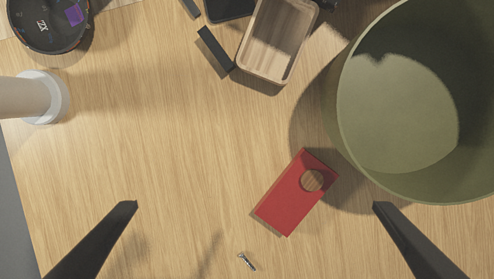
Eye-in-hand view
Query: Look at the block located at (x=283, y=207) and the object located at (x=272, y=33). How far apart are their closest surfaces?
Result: 10 cm.
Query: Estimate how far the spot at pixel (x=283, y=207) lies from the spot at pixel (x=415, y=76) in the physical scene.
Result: 28 cm.
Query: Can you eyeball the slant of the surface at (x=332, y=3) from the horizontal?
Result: 90°.
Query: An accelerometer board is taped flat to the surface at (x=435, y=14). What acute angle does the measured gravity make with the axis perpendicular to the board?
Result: 87°.
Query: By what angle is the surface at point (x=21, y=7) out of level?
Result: 57°.
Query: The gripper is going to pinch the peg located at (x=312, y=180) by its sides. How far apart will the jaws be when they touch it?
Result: 3 cm.
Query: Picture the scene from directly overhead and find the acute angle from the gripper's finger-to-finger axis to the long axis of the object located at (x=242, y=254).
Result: 51°.
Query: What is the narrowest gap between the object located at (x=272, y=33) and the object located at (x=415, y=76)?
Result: 5 cm.
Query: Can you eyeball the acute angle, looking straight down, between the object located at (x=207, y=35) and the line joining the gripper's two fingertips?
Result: 54°.
